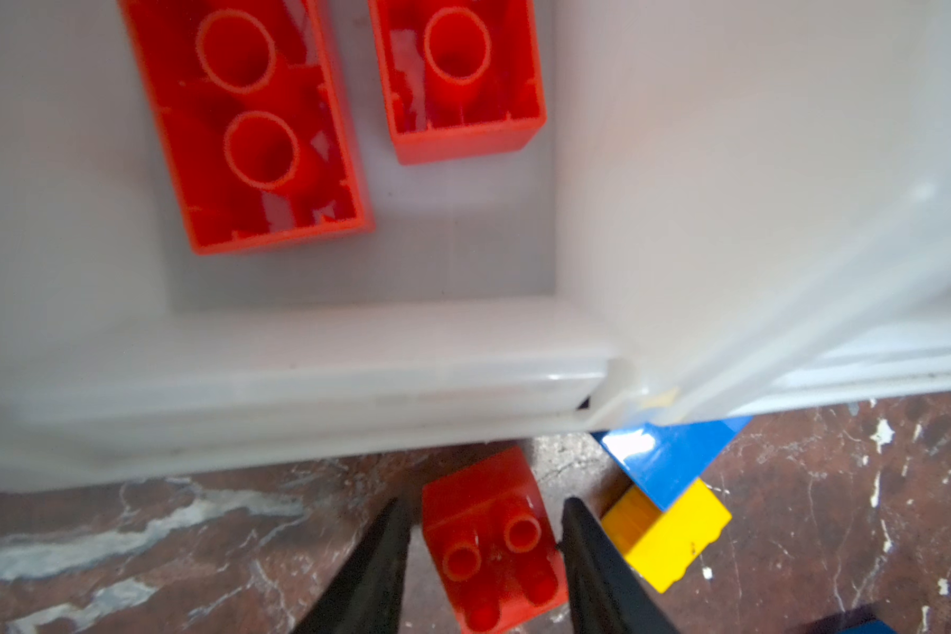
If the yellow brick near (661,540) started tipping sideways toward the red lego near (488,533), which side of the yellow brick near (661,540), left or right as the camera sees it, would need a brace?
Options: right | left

left

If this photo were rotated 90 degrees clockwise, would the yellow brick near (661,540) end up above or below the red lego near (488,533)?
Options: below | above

below

